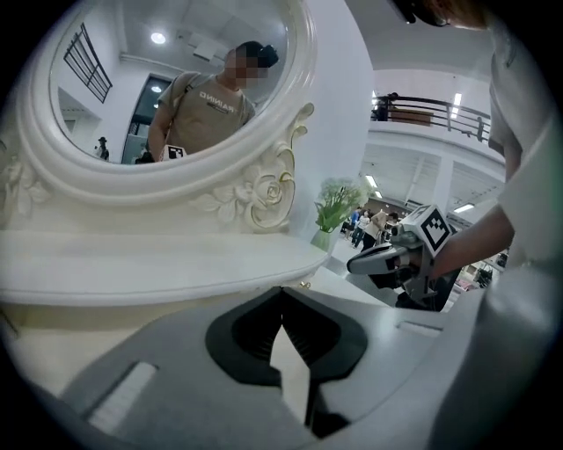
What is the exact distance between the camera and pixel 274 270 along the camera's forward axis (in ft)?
0.595

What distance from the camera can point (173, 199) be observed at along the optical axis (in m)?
0.156

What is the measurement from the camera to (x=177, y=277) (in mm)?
110

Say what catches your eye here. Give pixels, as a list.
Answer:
- oval mirror glass (166,80)

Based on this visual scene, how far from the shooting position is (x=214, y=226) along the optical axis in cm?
22.3

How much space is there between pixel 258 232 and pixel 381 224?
312.5cm

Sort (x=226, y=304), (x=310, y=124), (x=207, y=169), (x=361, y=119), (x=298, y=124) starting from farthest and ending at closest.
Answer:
(x=361, y=119) > (x=310, y=124) > (x=298, y=124) > (x=207, y=169) > (x=226, y=304)

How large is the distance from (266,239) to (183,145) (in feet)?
0.758

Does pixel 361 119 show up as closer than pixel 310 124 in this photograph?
No

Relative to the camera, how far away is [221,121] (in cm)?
18.2

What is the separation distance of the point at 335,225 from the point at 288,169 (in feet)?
0.643

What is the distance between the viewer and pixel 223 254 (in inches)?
7.10

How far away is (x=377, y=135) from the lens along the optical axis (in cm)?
202.6

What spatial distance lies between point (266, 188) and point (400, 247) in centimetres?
27.0

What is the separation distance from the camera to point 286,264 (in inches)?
8.06

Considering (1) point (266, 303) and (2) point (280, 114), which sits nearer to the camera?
(1) point (266, 303)

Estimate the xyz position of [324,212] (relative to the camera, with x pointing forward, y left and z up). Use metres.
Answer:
(0.356, -0.118, 0.029)

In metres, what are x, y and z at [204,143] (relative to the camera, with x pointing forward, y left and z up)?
(0.176, 0.122, 0.126)
